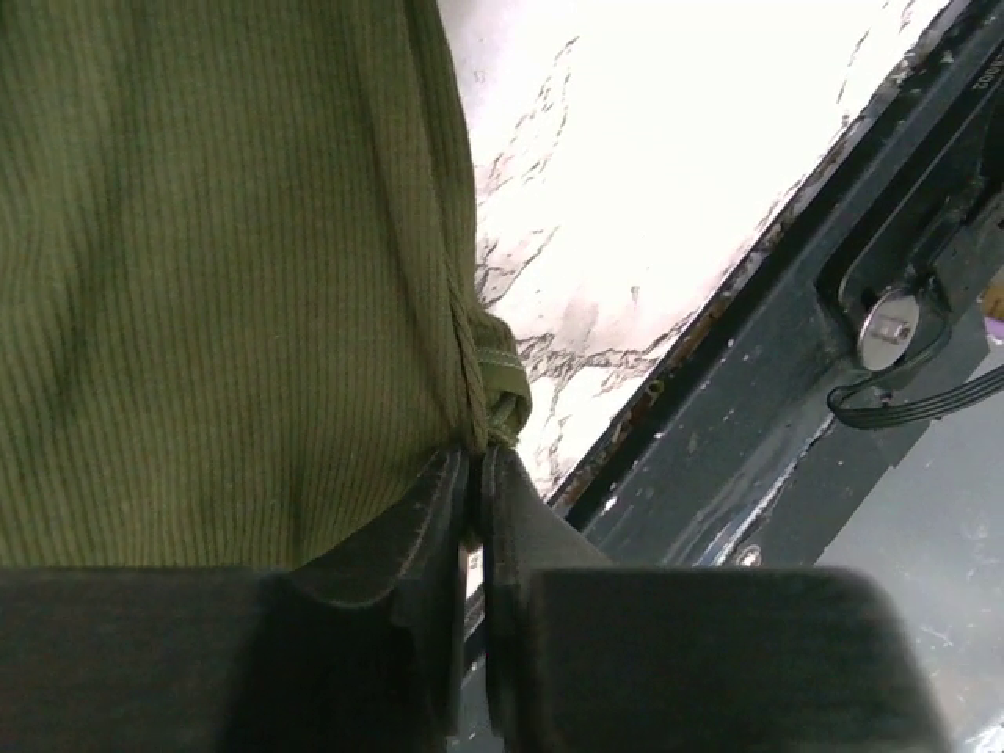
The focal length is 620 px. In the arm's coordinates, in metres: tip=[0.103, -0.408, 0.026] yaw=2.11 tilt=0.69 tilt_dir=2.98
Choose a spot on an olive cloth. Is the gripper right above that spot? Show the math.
Olive cloth: at (248, 338)
Where the gripper would land: (463, 446)
Offset right in the picture ≈ -0.046 m
Offset up in the picture ≈ 0.036 m
Picture right, in the arm's axes = (cos(yaw), sin(yaw)) = (cos(2.11), sin(2.11)) = (-0.513, 0.858)
Picture up, in the arm's axes = (-sin(yaw), cos(yaw)) = (-0.858, -0.513)
Move = offset right · picture right + offset up · picture up = -0.046 · (-0.513, 0.858) + 0.036 · (-0.858, -0.513) = (-0.007, -0.058) m
New position = tip + move = (0.103, -0.408) + (-0.007, -0.058) = (0.096, -0.466) m
Length of the move = √((-0.007)² + (-0.058)²) = 0.058 m
Lined up (within 0.02 m)? 0.058 ≥ 0.02, so no
